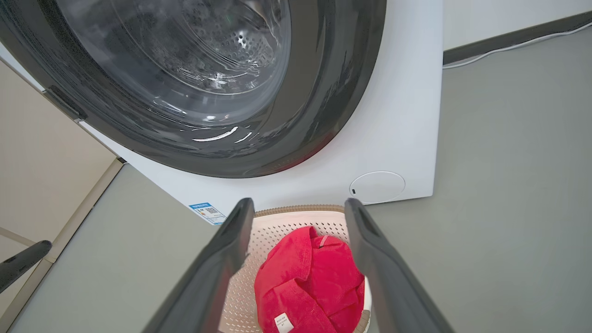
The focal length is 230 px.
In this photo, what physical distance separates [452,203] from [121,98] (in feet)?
2.111

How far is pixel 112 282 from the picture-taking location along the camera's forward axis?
2.299 feet

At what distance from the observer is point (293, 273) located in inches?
14.69

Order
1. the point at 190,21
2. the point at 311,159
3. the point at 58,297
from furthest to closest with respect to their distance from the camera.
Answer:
1. the point at 58,297
2. the point at 311,159
3. the point at 190,21

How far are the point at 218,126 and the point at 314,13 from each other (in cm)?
22.2

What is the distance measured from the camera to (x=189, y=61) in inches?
12.83

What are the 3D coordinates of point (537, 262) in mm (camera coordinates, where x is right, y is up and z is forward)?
(399, -158, 353)

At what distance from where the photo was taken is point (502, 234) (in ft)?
1.313

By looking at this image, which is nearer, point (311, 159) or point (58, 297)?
point (311, 159)

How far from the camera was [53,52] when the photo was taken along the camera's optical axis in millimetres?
288

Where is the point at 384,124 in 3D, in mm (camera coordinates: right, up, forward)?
(133, 62, 339)

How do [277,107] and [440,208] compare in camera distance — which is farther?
[440,208]

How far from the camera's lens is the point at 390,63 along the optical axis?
0.862ft

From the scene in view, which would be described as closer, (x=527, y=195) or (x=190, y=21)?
(x=190, y=21)

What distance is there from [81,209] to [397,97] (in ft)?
4.049

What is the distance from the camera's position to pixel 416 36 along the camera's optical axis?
9.36 inches

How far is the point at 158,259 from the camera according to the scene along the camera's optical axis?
26.62 inches

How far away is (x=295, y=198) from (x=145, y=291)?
520mm

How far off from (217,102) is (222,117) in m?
0.024

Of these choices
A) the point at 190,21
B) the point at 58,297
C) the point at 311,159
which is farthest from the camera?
the point at 58,297

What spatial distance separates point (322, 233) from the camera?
1.343ft

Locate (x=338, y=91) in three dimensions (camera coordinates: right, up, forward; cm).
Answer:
(5.1, 8.7, 26.6)

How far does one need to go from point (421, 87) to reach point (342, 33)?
0.135m
